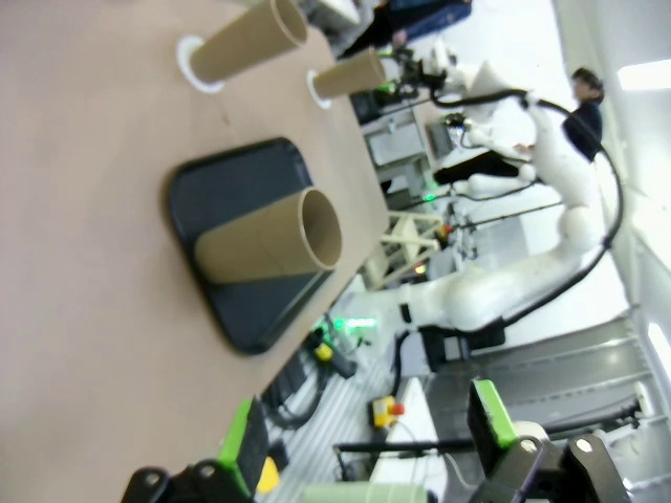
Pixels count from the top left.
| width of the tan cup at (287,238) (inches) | 3 |
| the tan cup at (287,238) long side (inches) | 7 |
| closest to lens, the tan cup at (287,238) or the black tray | tan cup |
